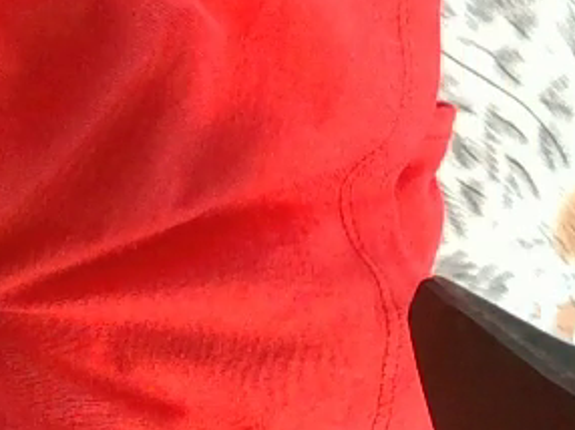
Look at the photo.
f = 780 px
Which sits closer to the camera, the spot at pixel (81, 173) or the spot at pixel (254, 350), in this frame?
The spot at pixel (81, 173).

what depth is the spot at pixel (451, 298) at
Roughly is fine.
~135 mm.

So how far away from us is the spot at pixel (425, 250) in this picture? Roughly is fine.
~226 mm.

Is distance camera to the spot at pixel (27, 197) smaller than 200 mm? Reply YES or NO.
YES.

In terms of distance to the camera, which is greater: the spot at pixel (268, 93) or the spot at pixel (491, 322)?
The spot at pixel (268, 93).

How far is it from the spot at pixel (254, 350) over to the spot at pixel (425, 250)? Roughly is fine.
~73 mm.

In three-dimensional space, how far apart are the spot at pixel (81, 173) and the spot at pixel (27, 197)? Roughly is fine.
~11 mm.

